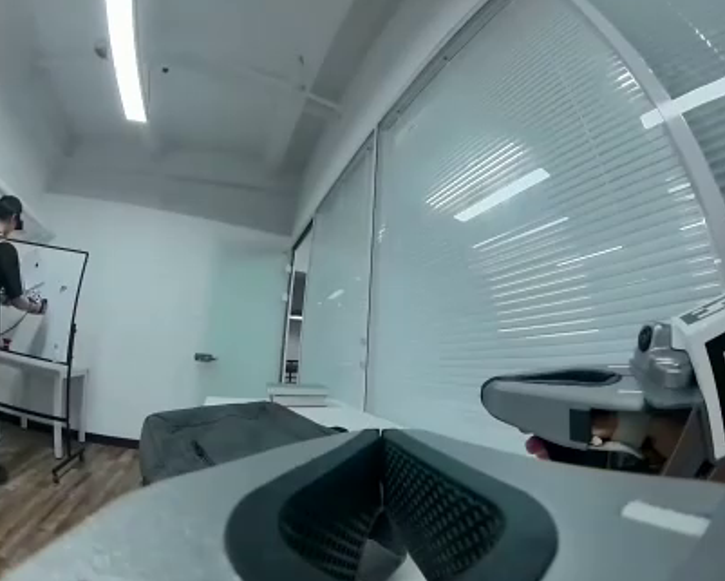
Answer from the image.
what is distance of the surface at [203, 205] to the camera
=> 295.7 centimeters
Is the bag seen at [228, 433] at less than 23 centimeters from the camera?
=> no
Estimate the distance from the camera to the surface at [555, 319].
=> 46.5 centimeters
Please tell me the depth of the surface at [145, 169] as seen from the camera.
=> 270.3 centimeters
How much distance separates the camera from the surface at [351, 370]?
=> 123.2 centimeters
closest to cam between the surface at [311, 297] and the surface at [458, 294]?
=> the surface at [458, 294]
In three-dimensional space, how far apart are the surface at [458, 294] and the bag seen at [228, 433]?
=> 65.1 centimeters
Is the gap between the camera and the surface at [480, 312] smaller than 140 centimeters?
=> yes
